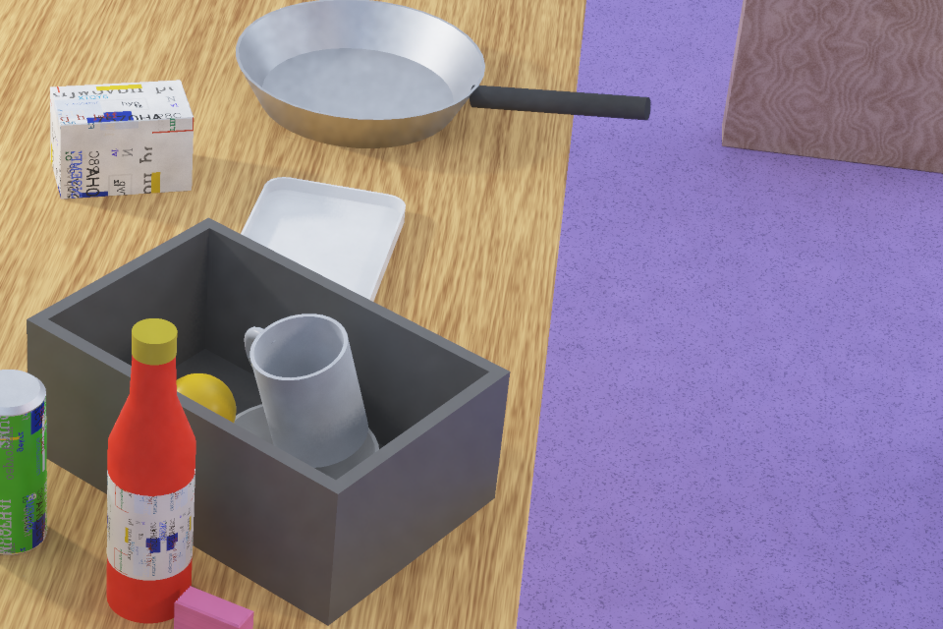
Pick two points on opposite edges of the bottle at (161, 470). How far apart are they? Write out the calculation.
Physical size ≈ 5.9 cm
Edges: (107, 469), (194, 472)
Apparent size = √((194 - 107)² + (472 - 469)²) = 87 px
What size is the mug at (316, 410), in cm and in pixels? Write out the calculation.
Physical size ≈ 11.6 cm
Edges: (288, 316), (332, 464)
Apparent size = √((332 - 288)² + (464 - 316)²) = 154 px
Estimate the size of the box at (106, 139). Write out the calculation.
Physical size ≈ 12.6 cm
Edges: (50, 143), (192, 135)
Apparent size = √((192 - 50)² + (143 - 135)²) = 142 px
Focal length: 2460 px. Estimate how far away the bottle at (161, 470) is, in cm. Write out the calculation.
Distance = focal length · physical size / apparent size = 2460 · 5.9 / 87 = 166.8 cm
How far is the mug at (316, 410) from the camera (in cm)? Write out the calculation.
Distance = focal length · physical size / apparent size = 2460 · 11.6 / 154 = 185.3 cm
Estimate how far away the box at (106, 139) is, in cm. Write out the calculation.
Distance = focal length · physical size / apparent size = 2460 · 12.6 / 142 = 218.3 cm
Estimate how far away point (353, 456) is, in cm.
189.4
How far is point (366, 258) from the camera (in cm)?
214.7
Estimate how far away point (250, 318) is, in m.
1.964
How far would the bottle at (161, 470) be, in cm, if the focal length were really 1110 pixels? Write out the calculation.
Distance = focal length · physical size / apparent size = 1110 · 5.9 / 87 = 75.3 cm
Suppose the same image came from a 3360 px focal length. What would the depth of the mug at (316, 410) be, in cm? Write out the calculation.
Distance = focal length · physical size / apparent size = 3360 · 11.6 / 154 = 253.1 cm
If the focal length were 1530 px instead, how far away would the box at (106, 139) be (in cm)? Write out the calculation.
Distance = focal length · physical size / apparent size = 1530 · 12.6 / 142 = 135.8 cm
